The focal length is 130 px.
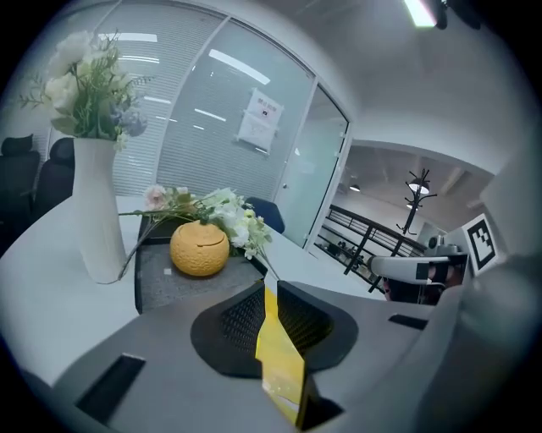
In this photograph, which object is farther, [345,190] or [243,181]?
[345,190]

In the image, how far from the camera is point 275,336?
0.545ft

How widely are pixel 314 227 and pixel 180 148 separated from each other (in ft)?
6.474

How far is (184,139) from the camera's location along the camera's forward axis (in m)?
0.726

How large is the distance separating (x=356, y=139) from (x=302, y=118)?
121.1 centimetres

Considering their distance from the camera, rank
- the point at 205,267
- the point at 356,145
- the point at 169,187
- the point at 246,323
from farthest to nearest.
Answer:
the point at 356,145 → the point at 169,187 → the point at 205,267 → the point at 246,323

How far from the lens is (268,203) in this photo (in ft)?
3.582

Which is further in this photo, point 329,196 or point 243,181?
point 329,196

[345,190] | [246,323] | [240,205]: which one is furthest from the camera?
[345,190]

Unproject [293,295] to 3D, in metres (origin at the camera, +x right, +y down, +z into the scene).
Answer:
(0.016, 0.054, 0.080)

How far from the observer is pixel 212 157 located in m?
0.895

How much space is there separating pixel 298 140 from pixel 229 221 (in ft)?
4.422

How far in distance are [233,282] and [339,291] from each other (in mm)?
319

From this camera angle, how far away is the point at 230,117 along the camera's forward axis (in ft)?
2.713

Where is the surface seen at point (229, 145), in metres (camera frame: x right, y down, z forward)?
(-0.326, -0.585, 0.926)

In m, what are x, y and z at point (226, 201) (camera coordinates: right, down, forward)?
(-0.087, -0.033, 0.244)

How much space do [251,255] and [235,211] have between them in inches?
3.78

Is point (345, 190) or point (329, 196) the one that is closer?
point (329, 196)

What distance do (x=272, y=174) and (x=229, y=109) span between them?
699 mm

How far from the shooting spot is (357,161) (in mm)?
3616

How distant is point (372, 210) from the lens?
431.7 cm

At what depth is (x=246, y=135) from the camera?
95.3 centimetres

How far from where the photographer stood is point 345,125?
5.275 ft
